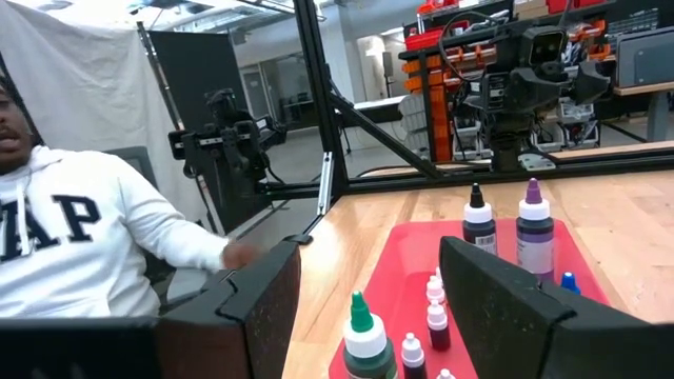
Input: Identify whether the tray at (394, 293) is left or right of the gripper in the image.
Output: right
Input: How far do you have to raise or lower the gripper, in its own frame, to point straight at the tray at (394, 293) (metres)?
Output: down by 0.198 metres
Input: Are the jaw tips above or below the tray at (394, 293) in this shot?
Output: above
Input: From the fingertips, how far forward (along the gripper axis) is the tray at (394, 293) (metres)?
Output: 0.237 metres
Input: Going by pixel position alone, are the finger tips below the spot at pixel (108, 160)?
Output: yes
